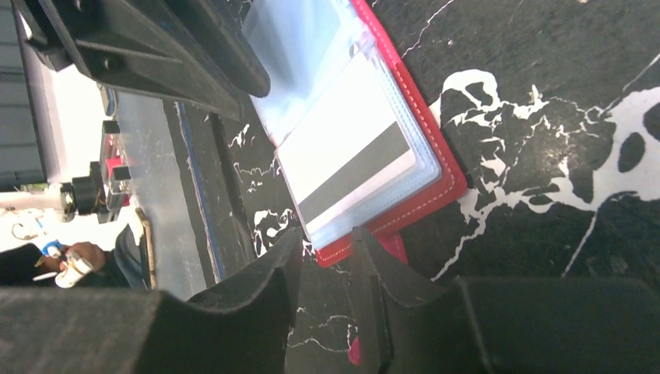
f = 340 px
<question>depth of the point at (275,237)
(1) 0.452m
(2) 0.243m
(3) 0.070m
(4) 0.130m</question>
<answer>2</answer>
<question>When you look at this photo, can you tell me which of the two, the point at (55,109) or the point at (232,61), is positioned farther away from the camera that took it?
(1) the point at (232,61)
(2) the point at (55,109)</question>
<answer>2</answer>
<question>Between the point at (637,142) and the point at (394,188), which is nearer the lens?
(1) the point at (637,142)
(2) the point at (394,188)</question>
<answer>1</answer>
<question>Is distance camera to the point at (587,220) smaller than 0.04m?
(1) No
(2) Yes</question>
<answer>1</answer>
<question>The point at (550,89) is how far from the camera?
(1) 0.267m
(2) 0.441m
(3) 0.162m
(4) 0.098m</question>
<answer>4</answer>
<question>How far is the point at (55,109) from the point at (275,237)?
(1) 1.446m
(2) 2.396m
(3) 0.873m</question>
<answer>2</answer>
